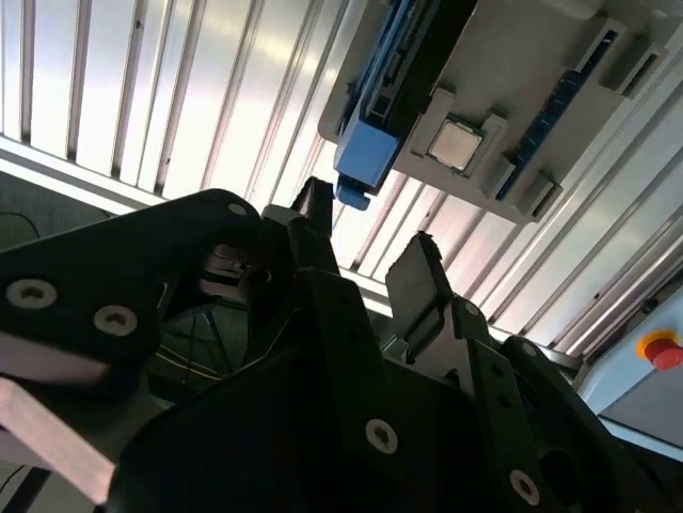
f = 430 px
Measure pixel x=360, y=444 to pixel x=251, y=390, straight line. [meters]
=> The distance is about 0.020 m.
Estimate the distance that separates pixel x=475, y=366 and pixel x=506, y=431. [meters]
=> Somewhere around 0.017 m.
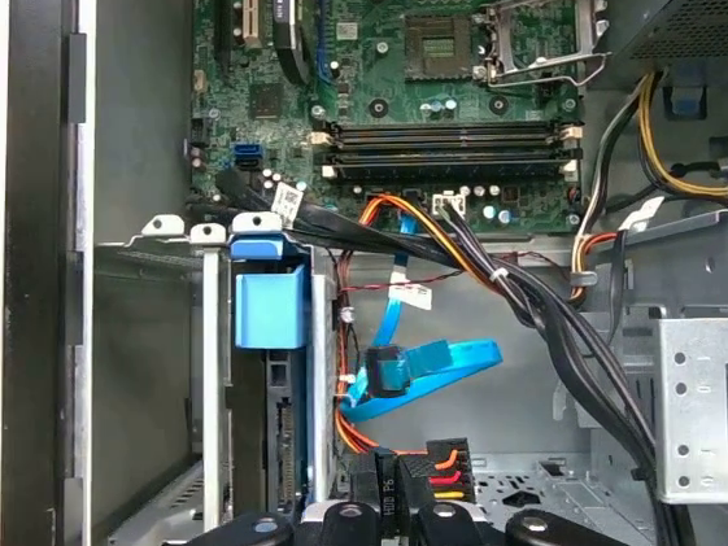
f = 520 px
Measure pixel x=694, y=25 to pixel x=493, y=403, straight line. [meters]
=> The distance is about 0.235 m.
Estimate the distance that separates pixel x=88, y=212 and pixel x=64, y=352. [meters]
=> Somewhere around 0.048 m.
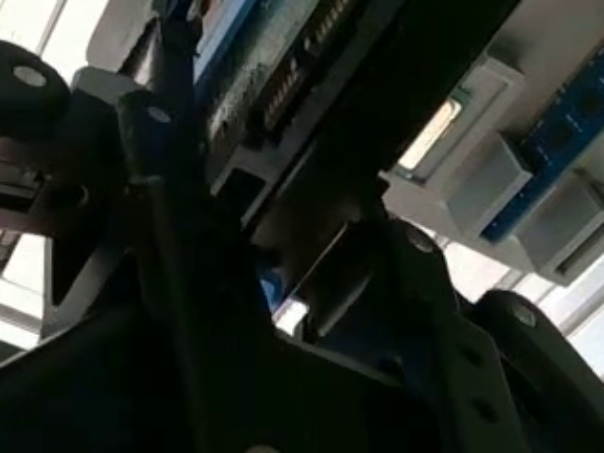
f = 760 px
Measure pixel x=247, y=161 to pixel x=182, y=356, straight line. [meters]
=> The distance is about 0.041 m.
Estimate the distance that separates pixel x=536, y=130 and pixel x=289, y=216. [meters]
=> Somewhere around 0.193 m.
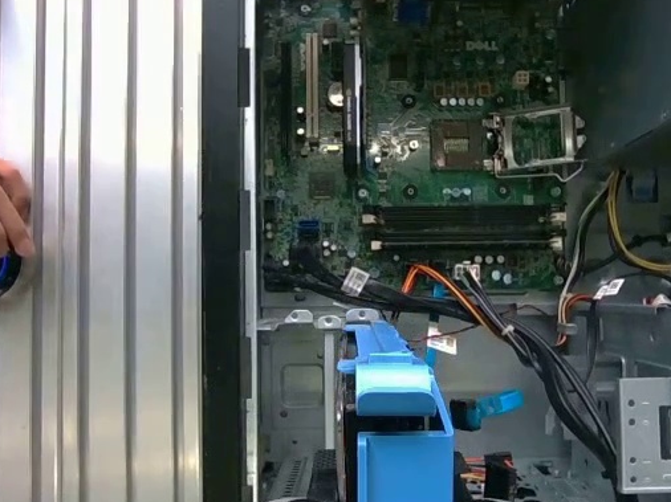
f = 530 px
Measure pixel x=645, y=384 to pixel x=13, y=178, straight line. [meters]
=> The distance is about 0.478 m.
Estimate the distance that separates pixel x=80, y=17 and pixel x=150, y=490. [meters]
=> Somewhere around 0.411 m.
